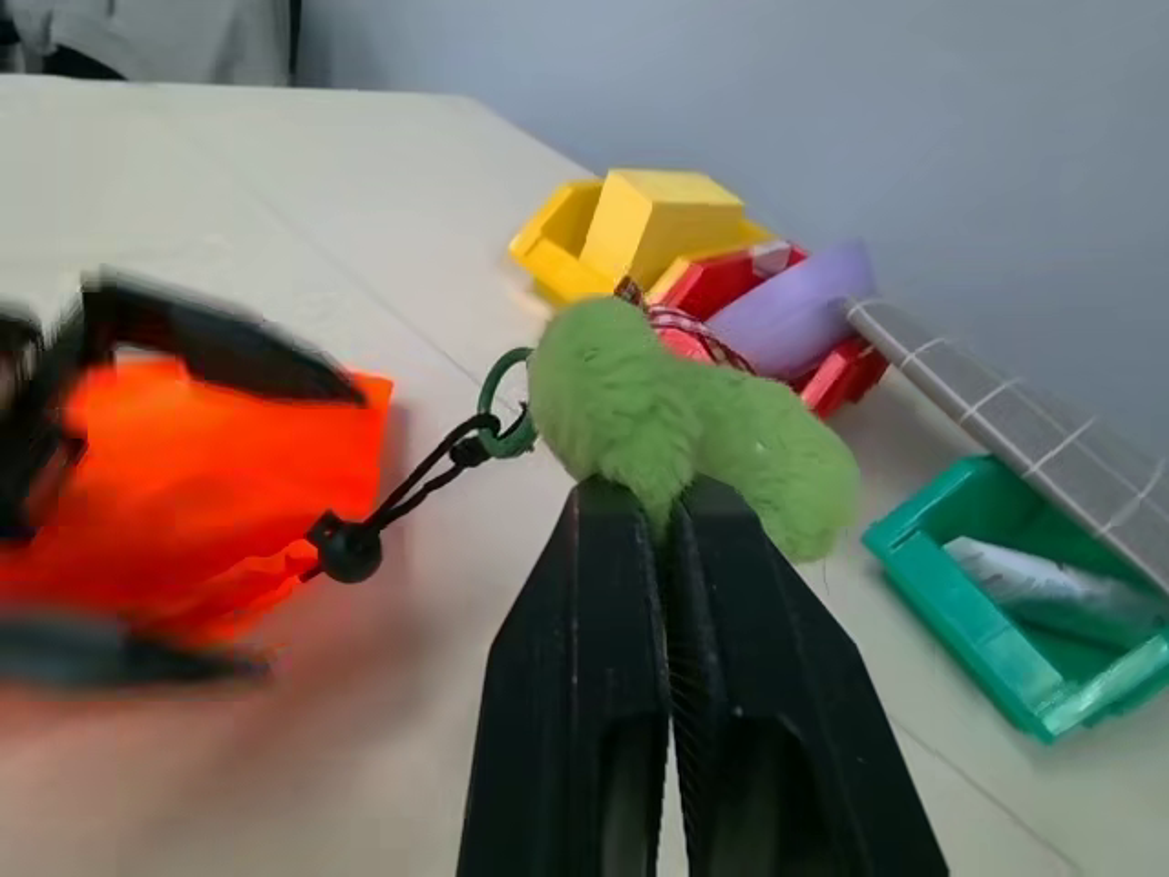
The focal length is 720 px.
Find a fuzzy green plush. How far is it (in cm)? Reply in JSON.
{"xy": [640, 415], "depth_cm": 9.4}
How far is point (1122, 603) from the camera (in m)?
0.36
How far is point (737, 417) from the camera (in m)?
0.12
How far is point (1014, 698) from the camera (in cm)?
31.3
